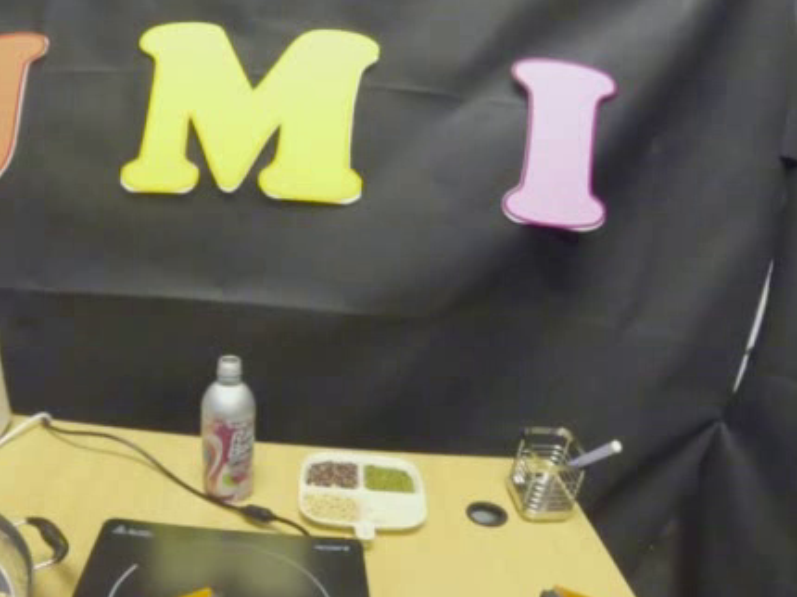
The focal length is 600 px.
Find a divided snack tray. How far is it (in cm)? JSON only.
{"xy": [341, 503], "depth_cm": 72.6}
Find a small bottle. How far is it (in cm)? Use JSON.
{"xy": [227, 414], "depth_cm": 66.6}
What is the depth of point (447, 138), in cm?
82.4
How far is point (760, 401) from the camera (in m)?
0.88
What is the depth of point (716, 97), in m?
0.78
